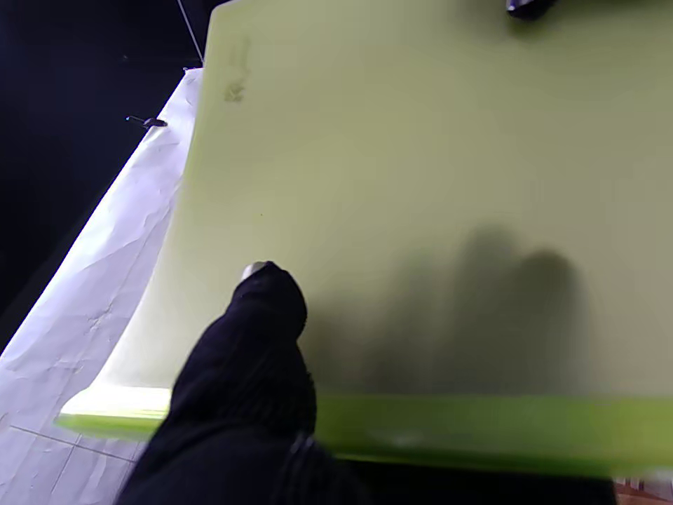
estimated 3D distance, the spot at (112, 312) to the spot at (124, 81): 2.26 meters
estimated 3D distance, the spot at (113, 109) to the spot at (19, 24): 0.54 meters
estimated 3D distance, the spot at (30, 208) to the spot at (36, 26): 0.96 meters
